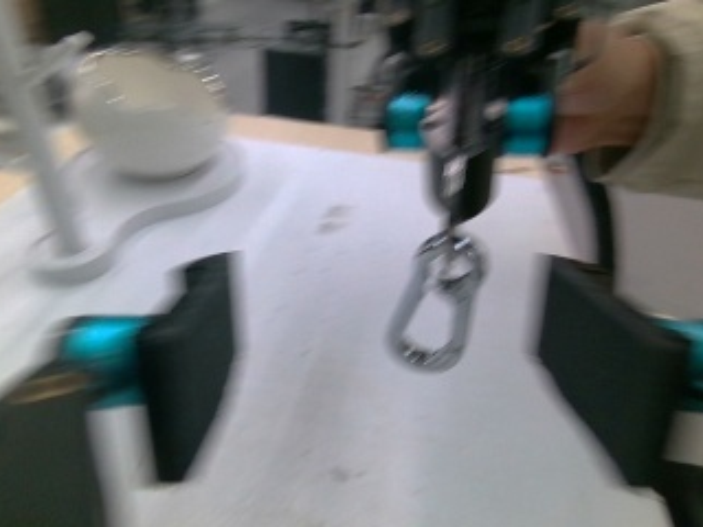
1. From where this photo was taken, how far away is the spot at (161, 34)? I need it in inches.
120.1
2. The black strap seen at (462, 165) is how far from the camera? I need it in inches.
4.6
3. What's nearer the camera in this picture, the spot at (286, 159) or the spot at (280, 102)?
spot at (286, 159)
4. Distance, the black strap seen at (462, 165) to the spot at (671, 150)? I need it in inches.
7.9
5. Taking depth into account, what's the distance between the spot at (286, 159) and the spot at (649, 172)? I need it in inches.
13.8
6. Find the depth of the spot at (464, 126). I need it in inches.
4.8
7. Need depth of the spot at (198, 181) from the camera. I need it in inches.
17.4
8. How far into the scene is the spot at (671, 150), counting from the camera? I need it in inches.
10.0
